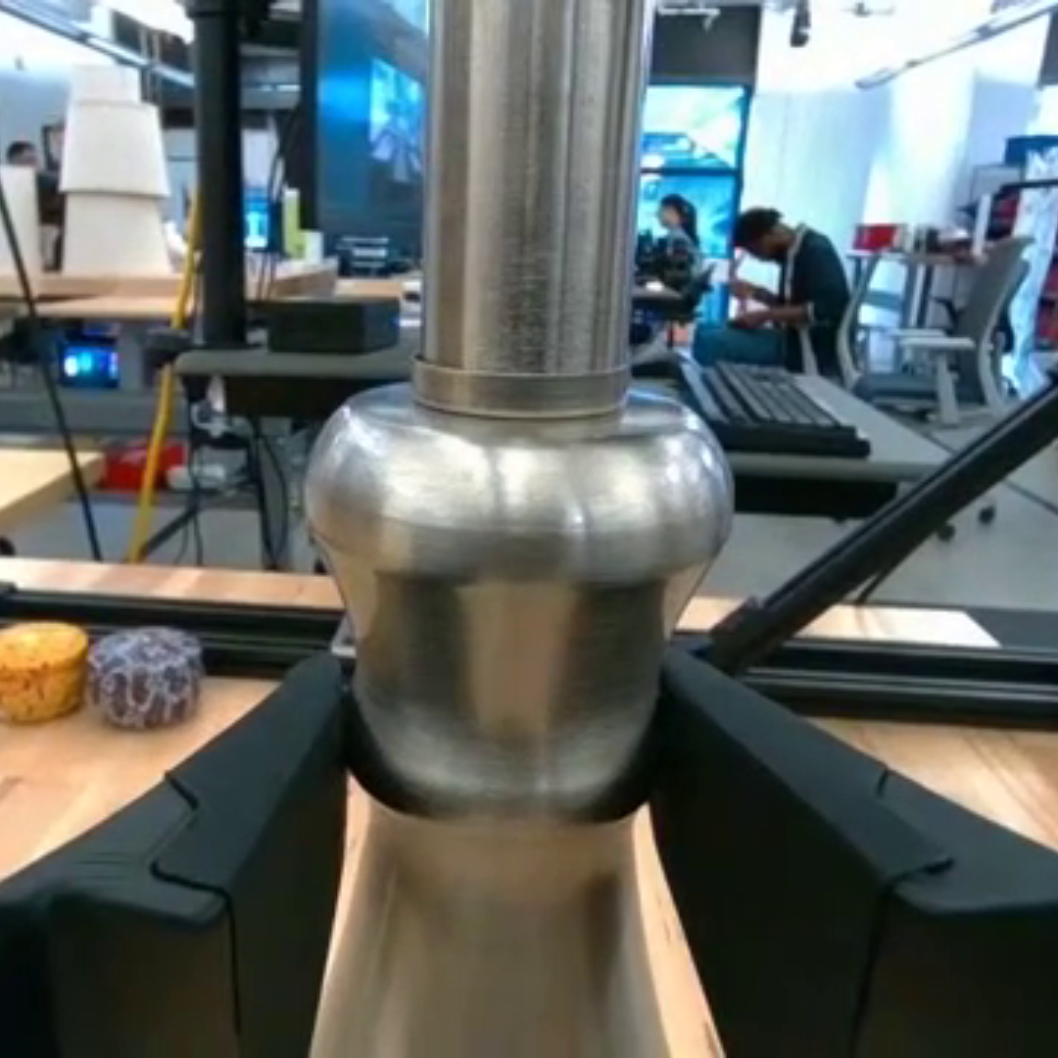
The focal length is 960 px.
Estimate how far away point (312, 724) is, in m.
0.085
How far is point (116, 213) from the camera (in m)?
2.132
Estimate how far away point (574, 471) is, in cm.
8.1
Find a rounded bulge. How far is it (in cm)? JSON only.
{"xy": [436, 706], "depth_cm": 8.8}
